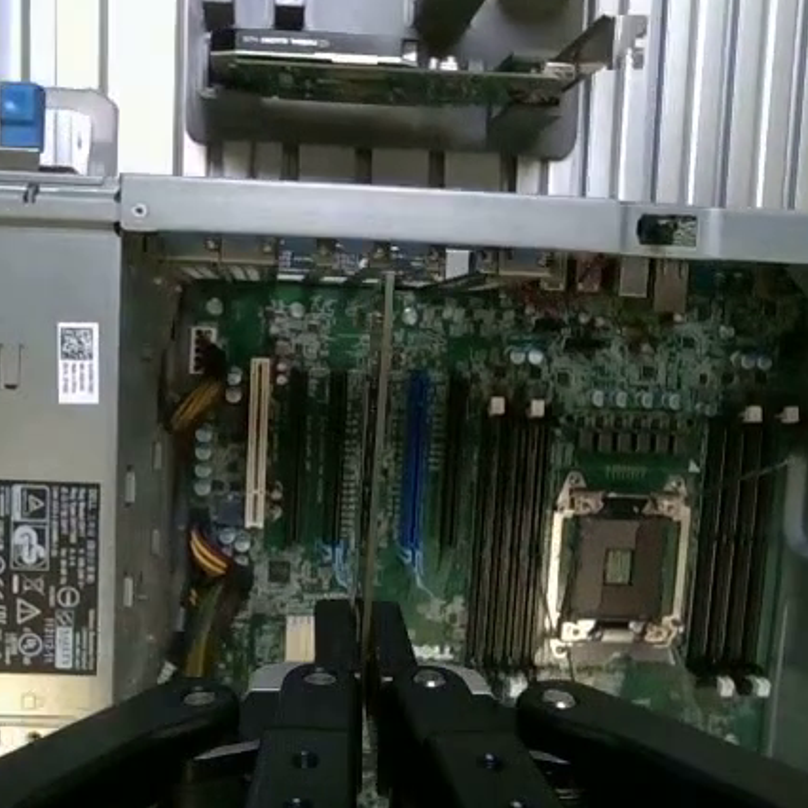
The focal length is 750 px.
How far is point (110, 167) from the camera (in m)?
0.26
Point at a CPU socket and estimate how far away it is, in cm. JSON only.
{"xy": [619, 545], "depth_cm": 39.8}
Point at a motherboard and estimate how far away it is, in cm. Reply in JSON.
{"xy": [535, 463], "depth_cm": 39.3}
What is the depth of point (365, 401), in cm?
38.8
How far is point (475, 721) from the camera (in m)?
0.10
